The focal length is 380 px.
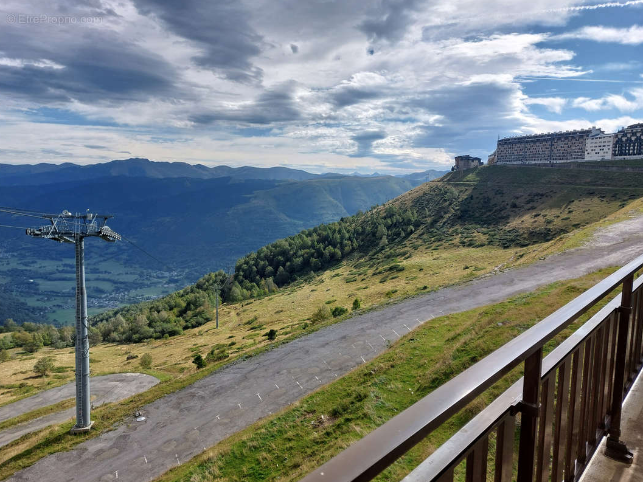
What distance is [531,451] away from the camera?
213 centimetres

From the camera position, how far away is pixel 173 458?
1689 centimetres

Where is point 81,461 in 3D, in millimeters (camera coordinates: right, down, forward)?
(-12101, 11133, 19046)

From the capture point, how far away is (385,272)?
59581 mm

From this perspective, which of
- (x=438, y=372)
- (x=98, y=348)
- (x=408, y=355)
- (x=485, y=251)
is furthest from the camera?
(x=98, y=348)

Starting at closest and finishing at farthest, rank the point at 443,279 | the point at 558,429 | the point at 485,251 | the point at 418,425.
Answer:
1. the point at 418,425
2. the point at 558,429
3. the point at 443,279
4. the point at 485,251

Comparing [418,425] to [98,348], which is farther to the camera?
[98,348]

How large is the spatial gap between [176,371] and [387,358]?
2888cm

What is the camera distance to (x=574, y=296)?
1779 cm

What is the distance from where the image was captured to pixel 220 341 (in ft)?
155

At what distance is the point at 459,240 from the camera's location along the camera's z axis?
68.3m

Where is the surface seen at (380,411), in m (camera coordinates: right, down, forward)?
(1.98, 5.74, 12.71)

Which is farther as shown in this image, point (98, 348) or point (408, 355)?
point (98, 348)

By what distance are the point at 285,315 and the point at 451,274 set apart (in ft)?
75.7

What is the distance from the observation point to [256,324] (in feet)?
177

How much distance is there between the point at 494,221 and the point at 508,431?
81934 millimetres

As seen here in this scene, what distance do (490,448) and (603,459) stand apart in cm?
668

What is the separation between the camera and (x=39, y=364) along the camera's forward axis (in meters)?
50.6

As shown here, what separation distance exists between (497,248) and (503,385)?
5018 centimetres

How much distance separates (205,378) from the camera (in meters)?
24.9

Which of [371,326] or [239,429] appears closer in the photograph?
[239,429]

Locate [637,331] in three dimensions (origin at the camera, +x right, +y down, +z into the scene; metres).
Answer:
(3.65, 1.05, 4.39)

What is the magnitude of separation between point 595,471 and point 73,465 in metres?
23.2
